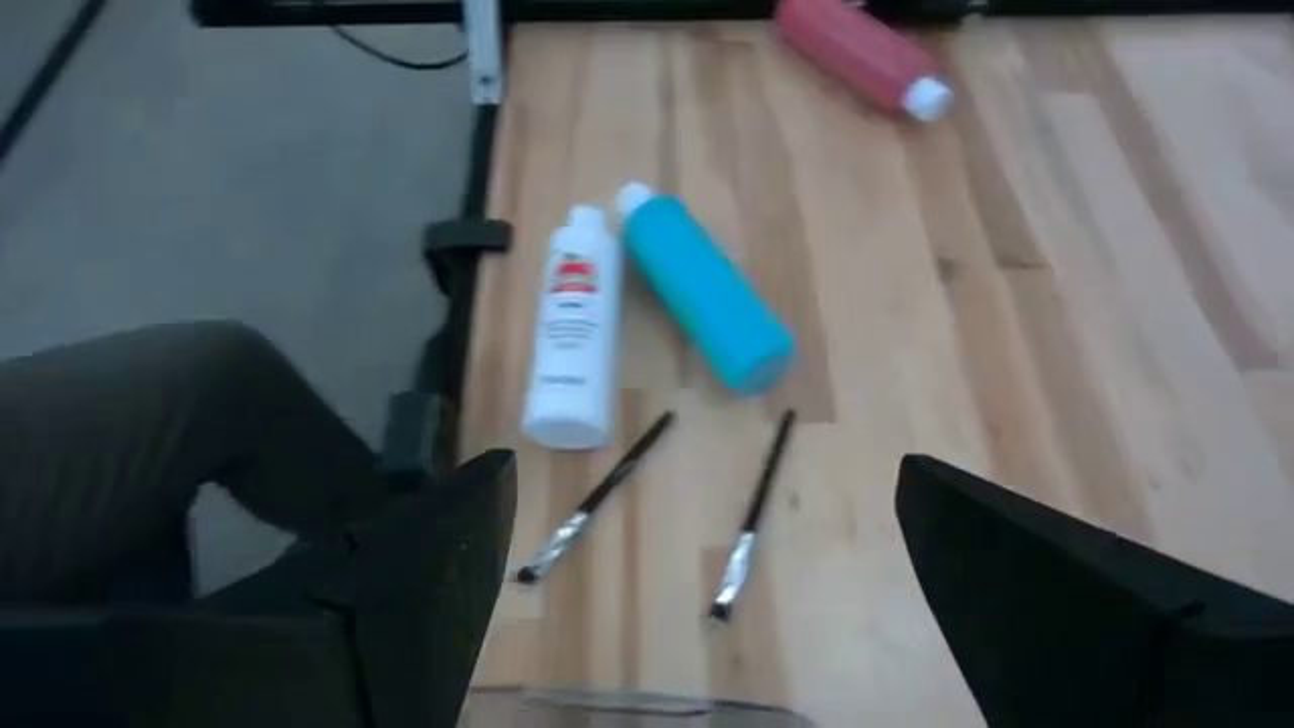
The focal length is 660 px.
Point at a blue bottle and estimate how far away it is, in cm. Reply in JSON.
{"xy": [734, 330], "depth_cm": 38.4}
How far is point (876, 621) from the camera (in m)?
0.349
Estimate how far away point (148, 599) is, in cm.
69.9
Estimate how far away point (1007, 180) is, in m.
0.505
